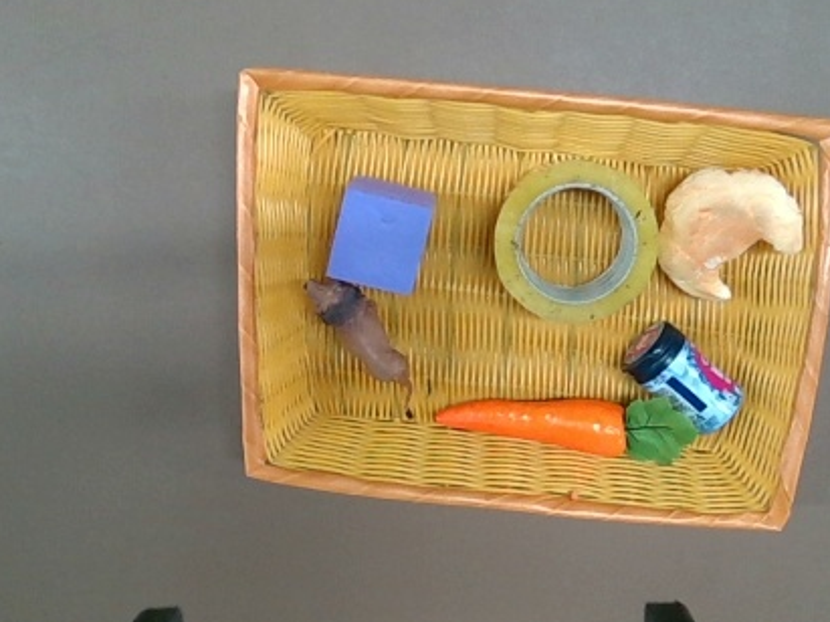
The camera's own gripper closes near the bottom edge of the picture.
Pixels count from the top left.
What translation of the gripper, in its own frame, lands the fingertips on the purple cube in inches? Reply in plain English.
Shift 1.8 in to the left, 2.8 in up and 14.3 in forward.
What translation of the gripper, in its own frame, lands the fingertips on the tape in inches? Reply in plain English.
Shift 3.8 in to the right, 1.6 in up and 14.1 in forward.
Which way is the yellow basket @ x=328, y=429 from the fingertips, left or right, and how far in inches? Reply in plain English.
About 3.5 in to the left.
Camera distance of the yellow basket in inches? Reply in plain English.
Depth: 22.7 in.
